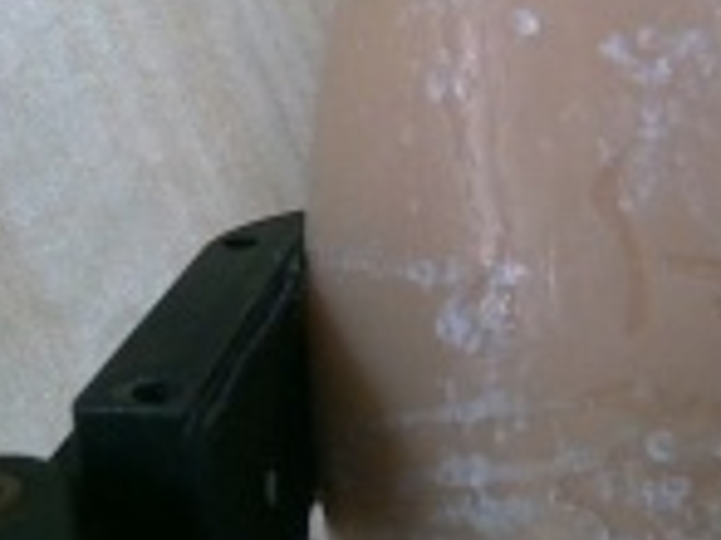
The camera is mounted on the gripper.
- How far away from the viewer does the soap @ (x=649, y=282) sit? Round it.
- Close to 7 centimeters.
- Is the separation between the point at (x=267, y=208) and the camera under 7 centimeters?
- Nope.
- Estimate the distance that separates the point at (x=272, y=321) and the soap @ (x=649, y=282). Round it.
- 3 centimeters
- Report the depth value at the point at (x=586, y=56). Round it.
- Roughly 7 centimeters.
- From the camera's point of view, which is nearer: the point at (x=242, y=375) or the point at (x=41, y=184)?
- That's the point at (x=242, y=375).
